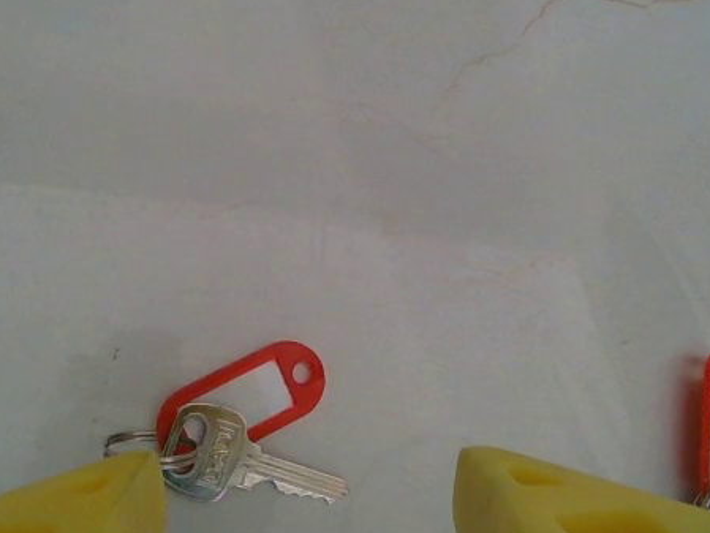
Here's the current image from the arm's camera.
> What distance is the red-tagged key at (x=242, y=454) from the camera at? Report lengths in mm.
About 167 millimeters.
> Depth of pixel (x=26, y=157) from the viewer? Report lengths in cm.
About 15.9 centimeters.
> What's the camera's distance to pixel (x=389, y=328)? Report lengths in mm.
About 189 millimeters.
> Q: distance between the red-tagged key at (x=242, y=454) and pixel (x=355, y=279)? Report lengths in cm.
About 5.9 centimeters.
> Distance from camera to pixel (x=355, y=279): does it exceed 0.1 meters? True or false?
True.
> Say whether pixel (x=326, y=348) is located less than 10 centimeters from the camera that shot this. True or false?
False.
